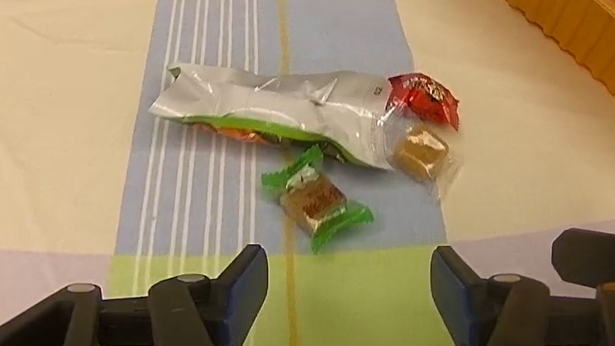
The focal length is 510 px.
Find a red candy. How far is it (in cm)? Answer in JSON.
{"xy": [415, 91], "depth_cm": 25.3}
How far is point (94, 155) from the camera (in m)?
0.22
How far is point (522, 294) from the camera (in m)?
0.09
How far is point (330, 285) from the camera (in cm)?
20.6
